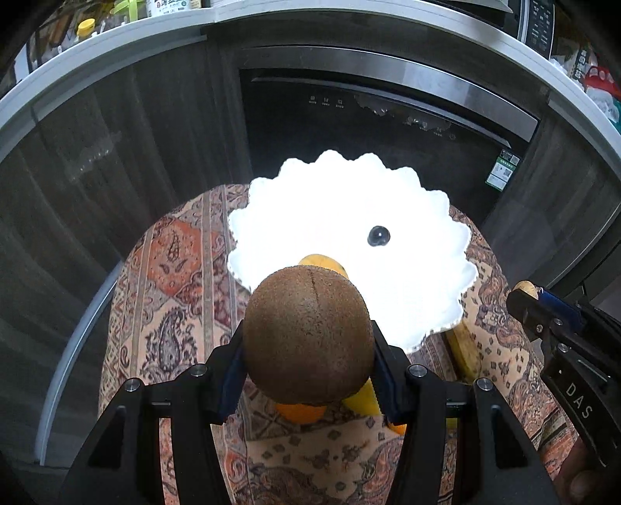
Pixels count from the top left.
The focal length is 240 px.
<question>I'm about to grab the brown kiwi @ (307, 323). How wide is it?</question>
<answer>About 0.05 metres.</answer>
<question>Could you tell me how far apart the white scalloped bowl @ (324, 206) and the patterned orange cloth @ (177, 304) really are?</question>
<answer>About 0.24 metres.</answer>
